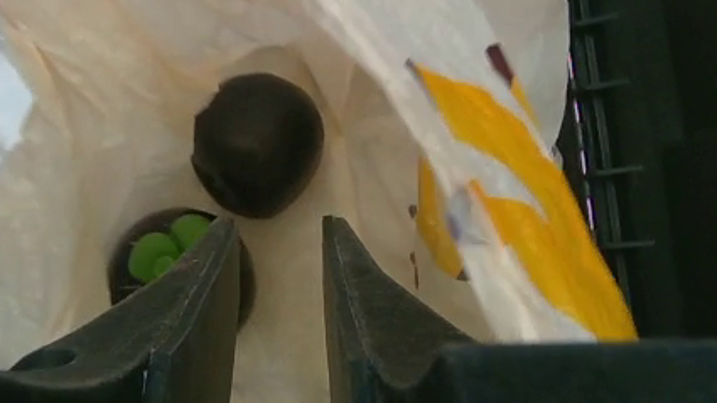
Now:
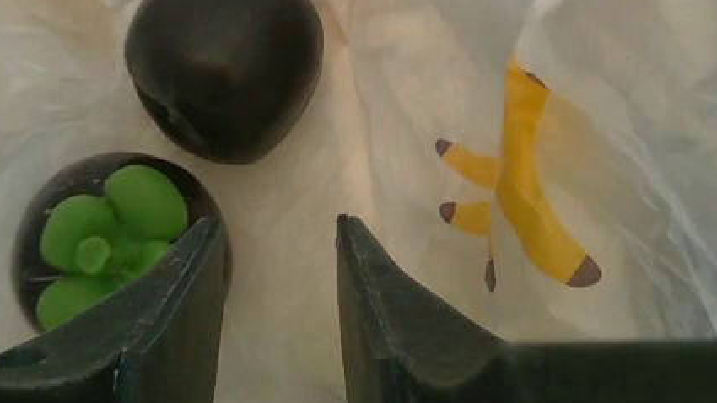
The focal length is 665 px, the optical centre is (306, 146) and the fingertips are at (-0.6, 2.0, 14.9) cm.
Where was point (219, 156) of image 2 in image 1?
[249, 212]
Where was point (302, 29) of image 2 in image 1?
[307, 123]
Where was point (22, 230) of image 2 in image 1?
[116, 254]
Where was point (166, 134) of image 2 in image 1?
[213, 197]
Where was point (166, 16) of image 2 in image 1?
[215, 115]
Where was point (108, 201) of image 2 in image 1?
[173, 237]
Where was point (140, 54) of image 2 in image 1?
[198, 141]
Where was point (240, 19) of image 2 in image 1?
[264, 116]
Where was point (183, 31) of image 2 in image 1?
[225, 124]
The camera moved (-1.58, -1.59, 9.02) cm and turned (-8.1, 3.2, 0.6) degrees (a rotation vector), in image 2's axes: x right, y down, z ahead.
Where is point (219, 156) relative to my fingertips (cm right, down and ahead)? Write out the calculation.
Same point in image 1: (249, 212)
Lens distortion: small
With the camera's turn undone = (249, 212) rotated by (8.1, -3.2, -0.6) degrees = (212, 119)
Shift in y = 119 − 156 = -37 px
Pixels from centre = 119 − 146 = -27 px
Depth = (focal length × move down − pixels from centre × move ahead) / shift = (665 × (-1.59) − (-27) × 9.02) / (-37) = (-1057.35 − (-243.54)) / (-37) = -813.81 / (-37) = 22.0 cm
Right of the camera = (x − centre x) × depth / focal length = (219 − 306) × 22.0 / 665 = -2.9 cm
Down from the camera = (y − centre y) × depth / focal length = (156 − 146) × 22.0 / 665 = 0.3 cm
Offset = (right, down, depth) − fingertips = (-2.9, 0.3, 22.0) − (-0.6, 2.0, 14.9) = (-2.3, -1.7, 7.1) cm
Is that point where the fingertips would close? no
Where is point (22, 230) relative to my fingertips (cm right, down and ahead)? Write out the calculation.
Same point in image 1: (116, 254)
Lens distortion: small
With the camera's turn undone = (116, 254) rotated by (8.1, -3.2, -0.6) degrees = (79, 162)
Shift in y = 162 − 230 = -68 px
Pixels from centre = 162 − 146 = 16 px
Depth = (focal length × move down − pixels from centre × move ahead) / shift = (665 × (-1.59) − 16 × 9.02) / (-68) = (-1057.35 − 144.32) / (-68) = -1201.67 / (-68) = 17.7 cm
Right of the camera = (x − centre x) × depth / focal length = (22 − 306) × 17.7 / 665 = -7.6 cm
Down from the camera = (y − centre y) × depth / focal length = (230 − 146) × 17.7 / 665 = 2.2 cm
Offset = (right, down, depth) − fingertips = (-7.6, 2.2, 17.7) − (-0.6, 2.0, 14.9) = (-7.0, 0.2, 2.8) cm
Is that point where the fingertips would close? no
